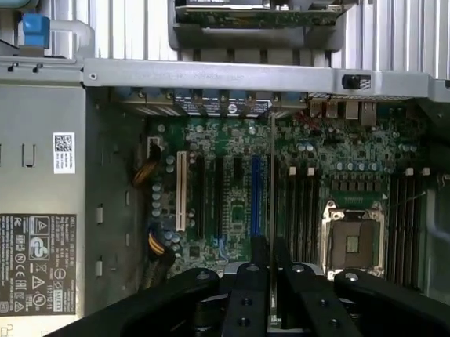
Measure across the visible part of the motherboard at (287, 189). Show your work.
Physical span ~ 27.6 cm
Opposite edges: (150, 189), (390, 189)
Apparent span = 390 - 150 = 240 px
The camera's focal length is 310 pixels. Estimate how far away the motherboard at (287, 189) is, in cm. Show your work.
Distance = focal length * physical span / apparent span = 310 * 27.6 / 240 = 35.6 cm
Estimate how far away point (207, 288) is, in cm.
9.5
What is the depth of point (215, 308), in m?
0.097
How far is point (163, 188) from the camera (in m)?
0.343
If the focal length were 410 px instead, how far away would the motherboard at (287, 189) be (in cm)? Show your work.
Distance = focal length * physical span / apparent span = 410 * 27.6 / 240 = 47.1 cm
